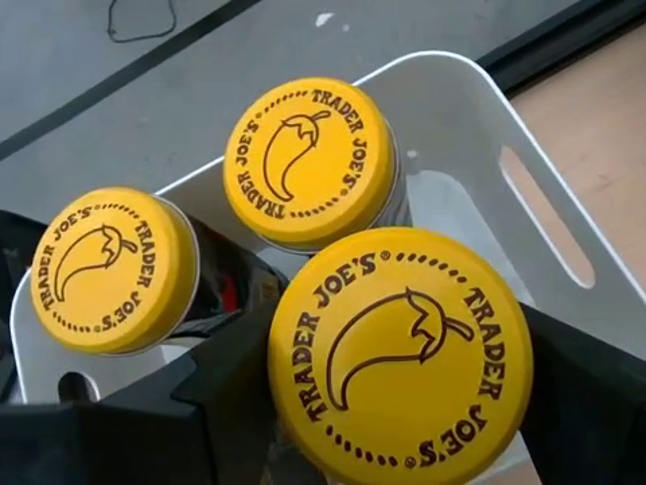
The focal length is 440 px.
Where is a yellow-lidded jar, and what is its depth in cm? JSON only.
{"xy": [399, 353], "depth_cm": 7.5}
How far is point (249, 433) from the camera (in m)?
0.078
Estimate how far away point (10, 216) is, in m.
0.255
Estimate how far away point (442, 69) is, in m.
0.155
